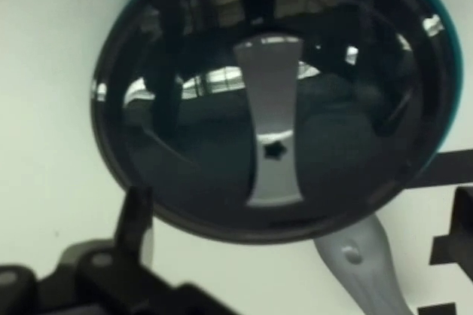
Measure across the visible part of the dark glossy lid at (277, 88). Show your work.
True size: about 11.7 cm
Opposite edges: (94, 83), (457, 93)
Size in the image = sqrt((457 - 94)^2 + (93 - 83)^2) = 363 px
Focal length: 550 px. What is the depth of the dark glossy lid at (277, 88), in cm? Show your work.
Distance = focal length * true size / size in the image = 550 * 11.7 / 363 = 17.7 cm
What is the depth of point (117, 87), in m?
0.183
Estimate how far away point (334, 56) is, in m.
0.167
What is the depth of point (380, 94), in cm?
17.4
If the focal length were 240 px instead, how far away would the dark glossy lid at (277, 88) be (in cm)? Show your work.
Distance = focal length * true size / size in the image = 240 * 11.7 / 363 = 7.7 cm
